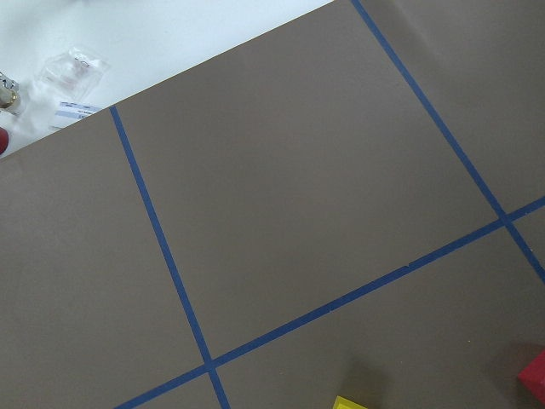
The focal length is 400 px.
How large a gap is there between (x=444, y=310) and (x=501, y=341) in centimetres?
6.9

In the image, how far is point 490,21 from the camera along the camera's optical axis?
1.857 feet

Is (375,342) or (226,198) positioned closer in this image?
(375,342)

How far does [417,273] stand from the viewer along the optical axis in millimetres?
482

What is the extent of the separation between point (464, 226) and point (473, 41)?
273 mm

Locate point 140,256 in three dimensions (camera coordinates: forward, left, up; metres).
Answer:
(0.529, 0.176, -0.068)

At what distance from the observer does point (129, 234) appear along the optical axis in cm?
53.9

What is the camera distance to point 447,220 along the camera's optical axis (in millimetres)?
495

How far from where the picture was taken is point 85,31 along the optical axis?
2.526ft

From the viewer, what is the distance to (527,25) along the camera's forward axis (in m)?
0.557

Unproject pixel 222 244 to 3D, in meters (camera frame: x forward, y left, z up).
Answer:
(0.521, 0.066, -0.050)

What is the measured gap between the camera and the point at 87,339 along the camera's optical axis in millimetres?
506

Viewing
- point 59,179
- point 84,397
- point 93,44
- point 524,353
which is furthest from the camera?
point 93,44

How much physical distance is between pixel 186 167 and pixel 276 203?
0.140m

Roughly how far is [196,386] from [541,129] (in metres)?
0.545

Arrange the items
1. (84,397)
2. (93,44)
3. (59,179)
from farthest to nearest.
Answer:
(93,44)
(59,179)
(84,397)

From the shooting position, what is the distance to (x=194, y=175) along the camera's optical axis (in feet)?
1.814

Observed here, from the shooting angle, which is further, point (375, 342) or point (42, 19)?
point (42, 19)

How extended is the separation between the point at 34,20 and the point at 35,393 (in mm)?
706

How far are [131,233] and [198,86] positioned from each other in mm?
238

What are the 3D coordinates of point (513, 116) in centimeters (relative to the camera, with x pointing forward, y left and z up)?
(52.3, -32.0, 11.9)

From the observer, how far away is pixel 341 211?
20.25 inches

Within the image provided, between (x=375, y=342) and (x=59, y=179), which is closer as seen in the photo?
(x=375, y=342)
